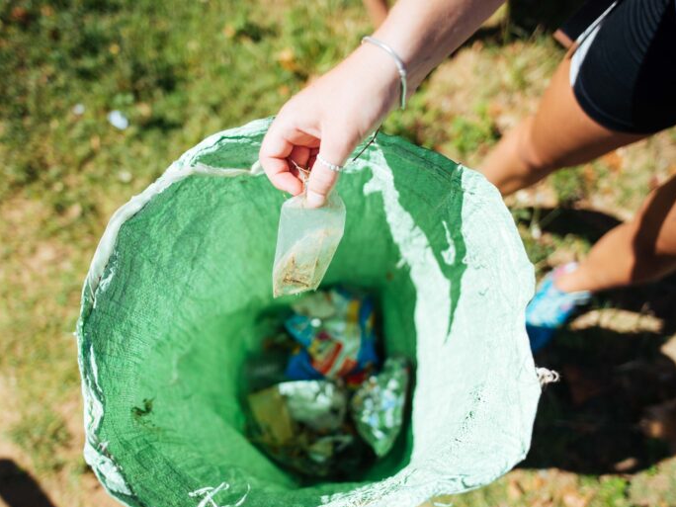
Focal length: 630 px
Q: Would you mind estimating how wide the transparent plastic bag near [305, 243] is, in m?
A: 0.056 m
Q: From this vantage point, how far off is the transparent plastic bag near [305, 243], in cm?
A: 58.4 cm
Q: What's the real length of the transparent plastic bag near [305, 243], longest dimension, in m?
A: 0.109 m
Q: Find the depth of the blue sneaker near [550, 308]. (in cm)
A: 91.7 cm
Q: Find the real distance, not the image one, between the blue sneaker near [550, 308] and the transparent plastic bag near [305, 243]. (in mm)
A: 497 mm
